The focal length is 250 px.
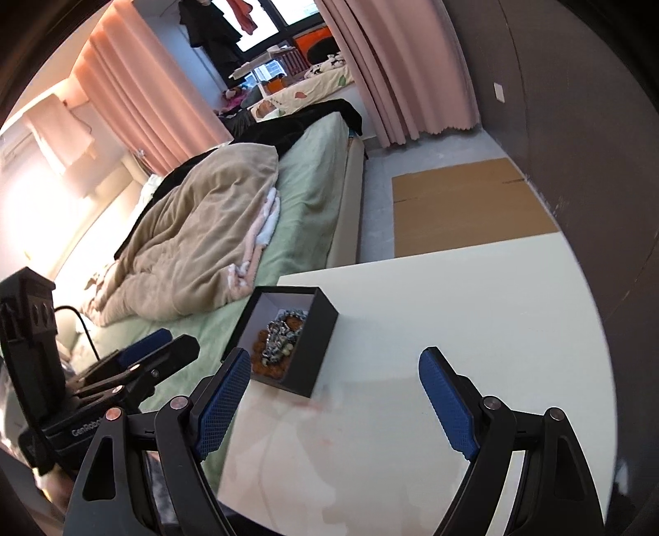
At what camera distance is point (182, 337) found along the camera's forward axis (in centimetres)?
13.9

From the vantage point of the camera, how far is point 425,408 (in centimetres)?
20.8

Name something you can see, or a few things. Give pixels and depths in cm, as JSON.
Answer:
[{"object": "jewelry", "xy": [280, 342], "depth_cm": 27.7}, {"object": "box", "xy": [317, 342], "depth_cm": 27.6}]

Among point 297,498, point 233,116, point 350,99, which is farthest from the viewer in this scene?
point 233,116

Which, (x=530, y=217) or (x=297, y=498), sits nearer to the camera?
(x=297, y=498)

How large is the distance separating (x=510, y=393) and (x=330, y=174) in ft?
2.51

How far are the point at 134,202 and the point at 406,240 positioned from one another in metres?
2.26

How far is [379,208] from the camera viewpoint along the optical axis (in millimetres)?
1141

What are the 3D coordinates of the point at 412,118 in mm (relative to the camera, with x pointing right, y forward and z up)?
(473, 1231, 987)

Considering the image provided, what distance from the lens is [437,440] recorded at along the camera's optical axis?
0.599 feet

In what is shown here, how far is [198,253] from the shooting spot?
1.564 ft

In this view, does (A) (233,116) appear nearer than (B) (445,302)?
No

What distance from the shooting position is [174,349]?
0.434ft

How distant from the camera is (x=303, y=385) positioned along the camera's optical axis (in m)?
0.25

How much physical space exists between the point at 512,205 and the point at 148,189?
5.518 ft

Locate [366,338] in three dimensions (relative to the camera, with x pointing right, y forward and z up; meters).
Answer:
(0.038, 0.282, -0.062)

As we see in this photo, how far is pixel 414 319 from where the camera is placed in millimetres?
270

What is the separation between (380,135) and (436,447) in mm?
1594
